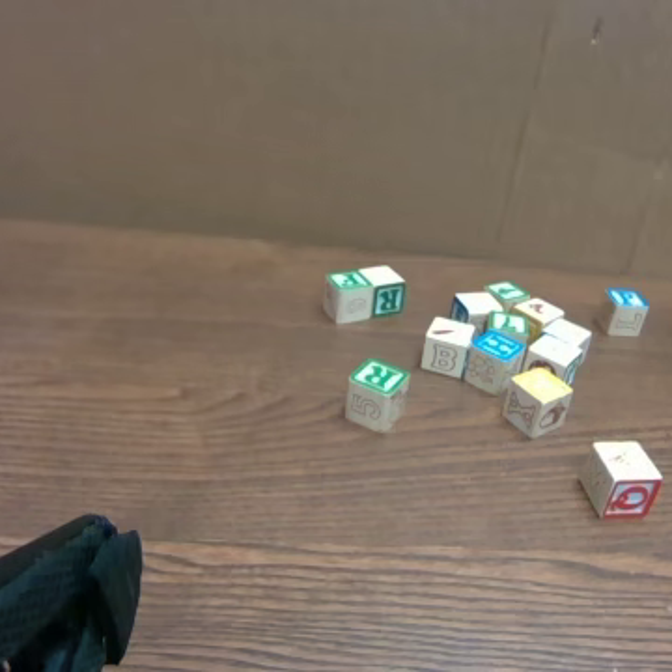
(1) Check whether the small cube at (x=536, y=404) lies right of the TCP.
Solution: yes
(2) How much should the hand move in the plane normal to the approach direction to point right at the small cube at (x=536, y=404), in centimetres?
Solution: Right by 7.7 centimetres, then down by 13.3 centimetres.
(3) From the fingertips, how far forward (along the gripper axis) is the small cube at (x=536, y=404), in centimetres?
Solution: About 25.2 centimetres.
